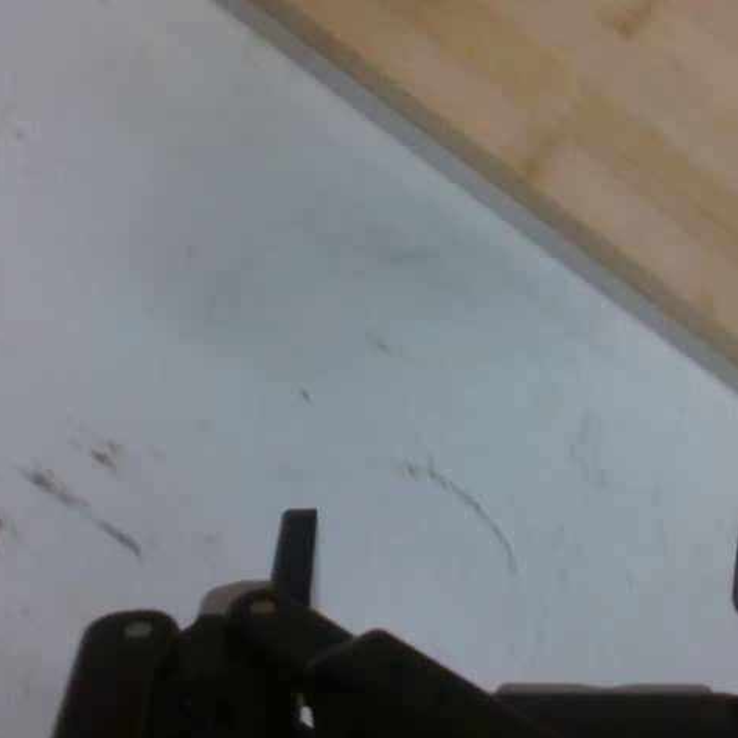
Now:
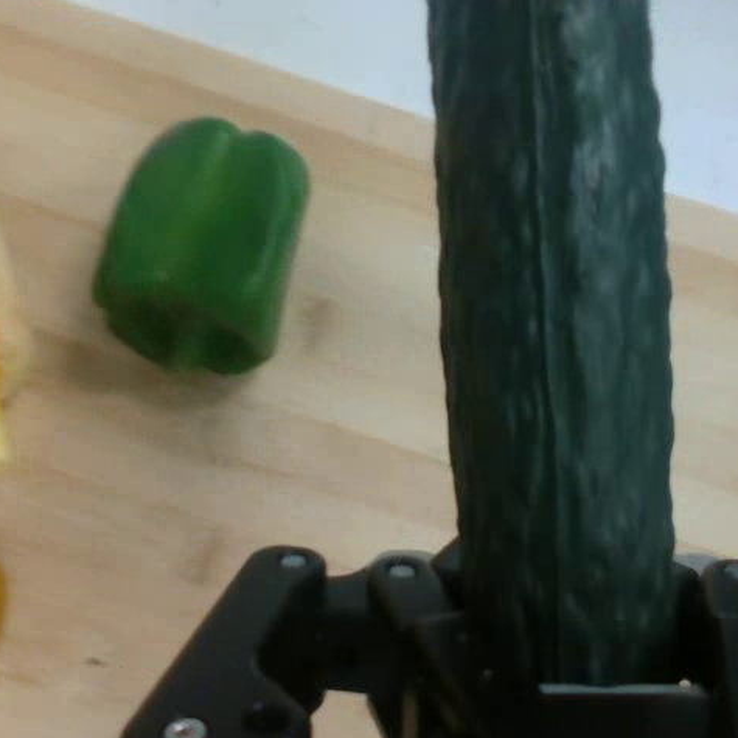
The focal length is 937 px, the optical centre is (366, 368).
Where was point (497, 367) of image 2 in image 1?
out of view
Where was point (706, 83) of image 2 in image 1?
out of view
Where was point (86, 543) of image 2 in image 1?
out of view
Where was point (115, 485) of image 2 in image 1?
out of view
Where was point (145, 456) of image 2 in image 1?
out of view
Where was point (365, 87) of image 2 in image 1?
out of view
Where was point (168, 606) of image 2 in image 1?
out of view
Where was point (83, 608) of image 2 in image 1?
out of view
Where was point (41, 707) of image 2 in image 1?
out of view
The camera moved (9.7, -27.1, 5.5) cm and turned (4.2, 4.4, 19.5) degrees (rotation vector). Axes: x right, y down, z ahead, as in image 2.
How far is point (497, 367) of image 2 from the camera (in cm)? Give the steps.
In image 1: out of view, so can't triangulate
Estimated depth ≈ 12.3 cm
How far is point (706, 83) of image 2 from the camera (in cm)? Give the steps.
In image 1: out of view, so can't triangulate
Estimated depth ≈ 42.6 cm
